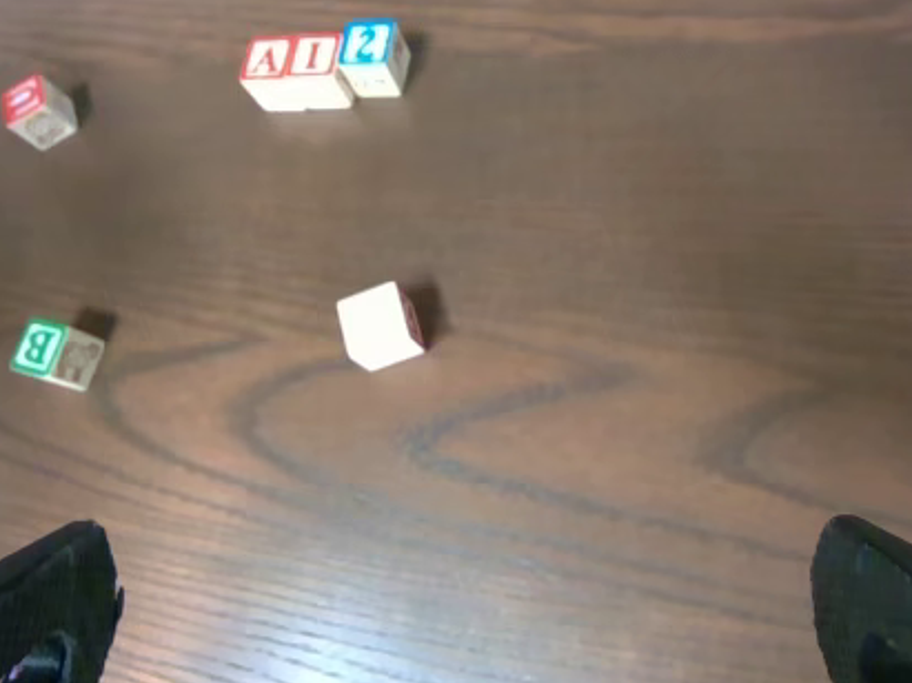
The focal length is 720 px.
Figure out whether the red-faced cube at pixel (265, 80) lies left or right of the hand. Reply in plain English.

With the gripper as reference, the red-faced cube at pixel (265, 80) sits to the left.

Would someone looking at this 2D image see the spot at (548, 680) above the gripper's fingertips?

No.

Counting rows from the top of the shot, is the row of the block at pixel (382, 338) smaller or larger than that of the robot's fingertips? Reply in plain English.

The row number is smaller for the block at pixel (382, 338).

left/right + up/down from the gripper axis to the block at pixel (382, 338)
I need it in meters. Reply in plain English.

To center the block at pixel (382, 338) on the tool axis, the gripper moves 0.034 m to the left and 0.081 m down.

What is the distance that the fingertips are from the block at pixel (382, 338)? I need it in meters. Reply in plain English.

The block at pixel (382, 338) sits 0.248 m from the gripper's fingertips.

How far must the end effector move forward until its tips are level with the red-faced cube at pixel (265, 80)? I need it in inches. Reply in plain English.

For the fingertips to be even with the red-faced cube at pixel (265, 80), the arm must advance 14.0 in.

